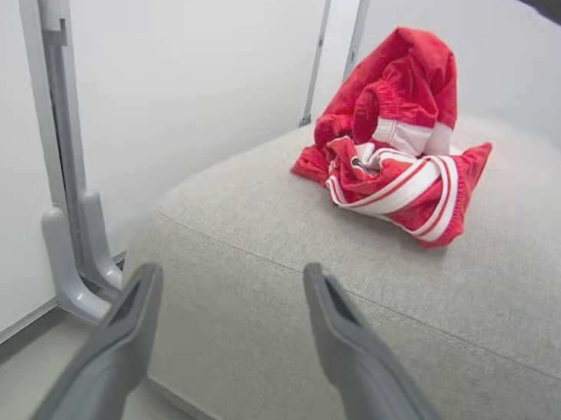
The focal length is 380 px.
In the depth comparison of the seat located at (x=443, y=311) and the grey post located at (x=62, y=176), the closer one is the seat.
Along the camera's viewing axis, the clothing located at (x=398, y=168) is 32 cm out.
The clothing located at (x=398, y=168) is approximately 17 cm in width.
